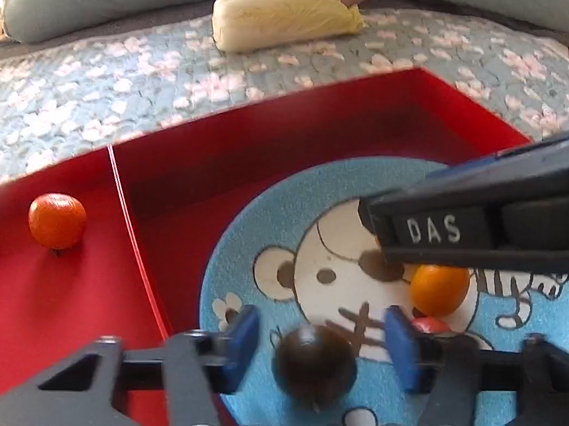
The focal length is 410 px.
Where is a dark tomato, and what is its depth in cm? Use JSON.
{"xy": [315, 368], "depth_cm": 13.2}
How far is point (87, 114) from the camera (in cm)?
37.1
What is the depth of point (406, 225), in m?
0.104
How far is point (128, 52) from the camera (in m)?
0.500
